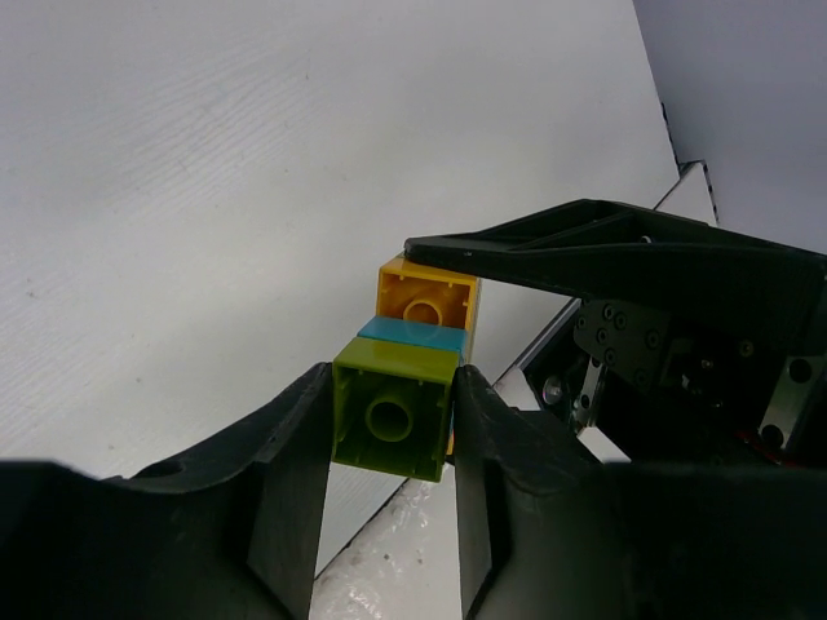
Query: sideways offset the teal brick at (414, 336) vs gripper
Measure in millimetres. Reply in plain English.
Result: Lining my fingers up with the teal brick at (414, 336) takes a sideways move of 7 millimeters right.
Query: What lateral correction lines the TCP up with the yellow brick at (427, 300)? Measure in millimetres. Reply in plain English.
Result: The TCP must translate sideways to align with the yellow brick at (427, 300), by 11 millimeters right.
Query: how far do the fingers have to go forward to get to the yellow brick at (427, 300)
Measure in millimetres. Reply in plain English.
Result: Along the tool axis, the yellow brick at (427, 300) sits beyond the tool tip by 26 millimeters.
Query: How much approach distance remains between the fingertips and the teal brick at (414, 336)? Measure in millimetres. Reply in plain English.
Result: Moving straight along its axis, the tool tip reaches the level of the teal brick at (414, 336) after 10 millimeters.
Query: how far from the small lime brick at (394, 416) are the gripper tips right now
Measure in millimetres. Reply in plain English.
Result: Straight-line range from the fingertips to the small lime brick at (394, 416): 15 millimeters.
